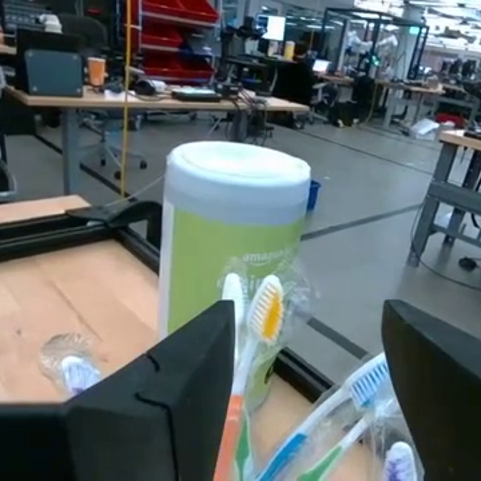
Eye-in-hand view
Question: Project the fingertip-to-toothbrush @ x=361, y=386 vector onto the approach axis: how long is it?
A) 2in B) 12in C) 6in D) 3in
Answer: D) 3in

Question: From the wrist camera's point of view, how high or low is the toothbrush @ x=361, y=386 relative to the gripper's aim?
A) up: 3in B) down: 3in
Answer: B) down: 3in

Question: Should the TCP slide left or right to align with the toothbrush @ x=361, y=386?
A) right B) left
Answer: A) right

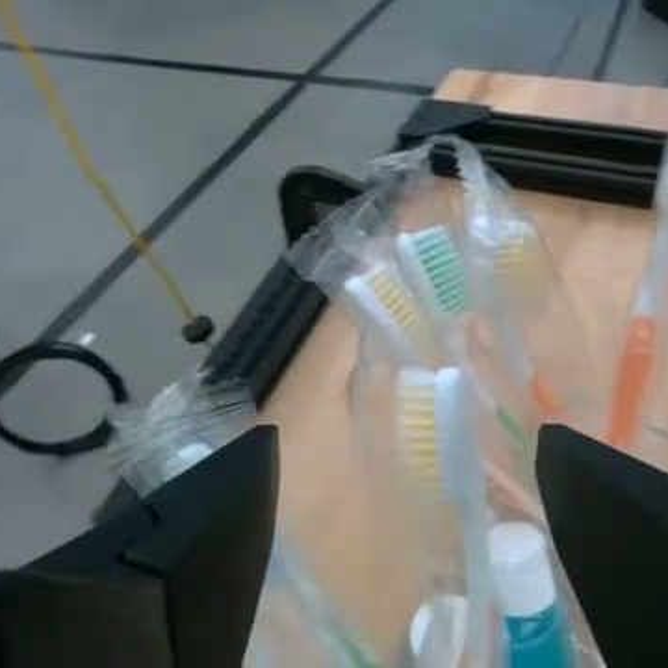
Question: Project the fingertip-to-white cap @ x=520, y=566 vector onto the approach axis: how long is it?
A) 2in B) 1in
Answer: A) 2in

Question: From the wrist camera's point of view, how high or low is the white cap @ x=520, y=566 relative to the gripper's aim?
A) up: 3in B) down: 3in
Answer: B) down: 3in

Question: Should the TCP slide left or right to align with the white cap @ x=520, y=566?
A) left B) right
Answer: B) right

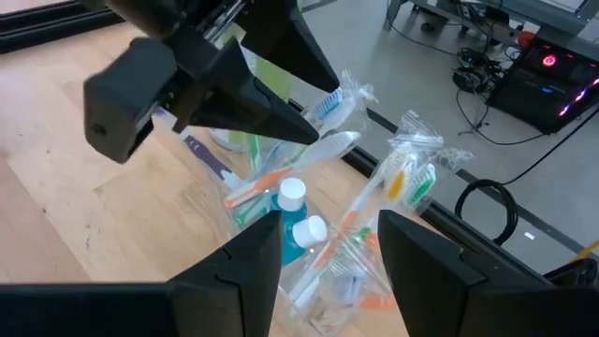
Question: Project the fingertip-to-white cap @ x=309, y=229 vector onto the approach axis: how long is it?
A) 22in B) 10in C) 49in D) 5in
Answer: D) 5in

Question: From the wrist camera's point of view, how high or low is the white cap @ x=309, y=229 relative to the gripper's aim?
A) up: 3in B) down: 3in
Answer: B) down: 3in

